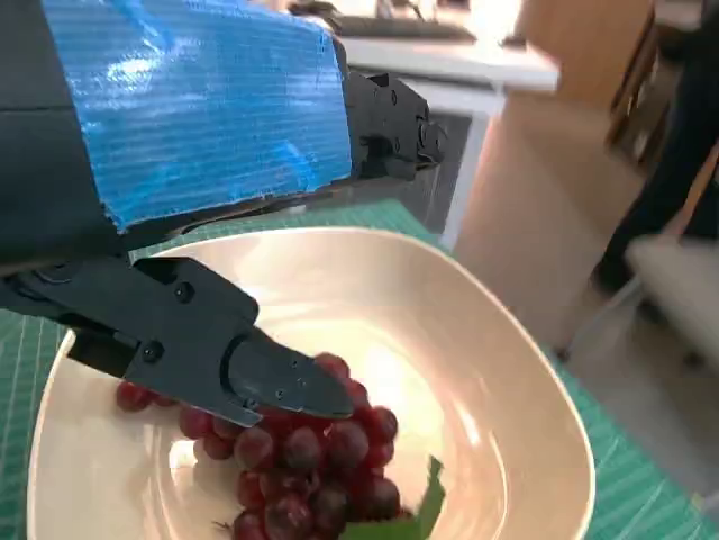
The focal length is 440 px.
Operator: Which is more close to camera, the surface at <44, 372> or the surface at <339, 492>?
Robot: surface at <339, 492>
Operator: Which is more close to camera, the plate at <511, 372> or the surface at <302, 426>?
Robot: surface at <302, 426>
